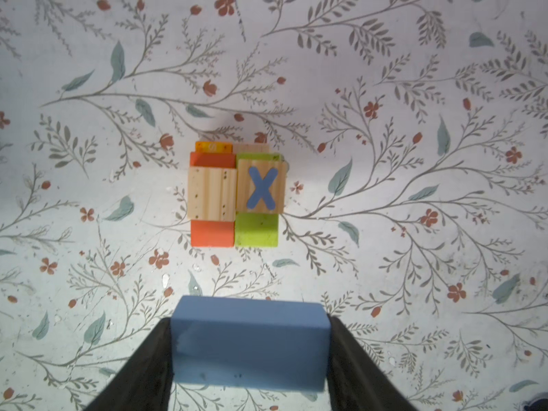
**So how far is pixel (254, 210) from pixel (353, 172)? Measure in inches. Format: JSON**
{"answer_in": 4.4}

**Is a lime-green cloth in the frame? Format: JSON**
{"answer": false}

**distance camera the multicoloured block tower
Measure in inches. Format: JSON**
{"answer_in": 5.4}

